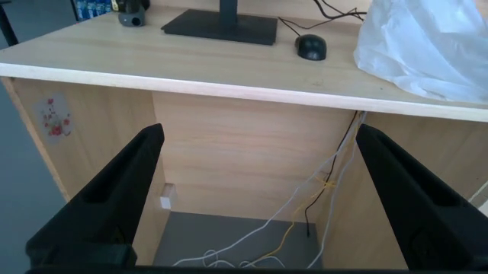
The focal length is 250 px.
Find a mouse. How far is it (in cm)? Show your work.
Pixel: (310, 45)
Opposite edges: (296, 47), (325, 47)
Size in pixels = 325 - 296 = 29 px
Actual size ≈ 5.0 cm
Distance from the camera = focal length × actual size / size in pixels = 250 × 5.0 / 29 = 43.1 cm
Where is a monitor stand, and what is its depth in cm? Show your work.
Pixel: (223, 26)
Opposite edges: (181, 14), (276, 25)
Size in pixels = √((276 - 181)² + (25 - 14)²) = 96 px
Actual size ≈ 21.2 cm
Distance from the camera = focal length × actual size / size in pixels = 250 × 21.2 / 96 = 55.2 cm
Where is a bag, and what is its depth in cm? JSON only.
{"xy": [422, 48], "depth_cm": 32.8}
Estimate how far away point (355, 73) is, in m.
0.389
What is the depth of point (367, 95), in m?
0.331
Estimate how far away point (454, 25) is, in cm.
32.2
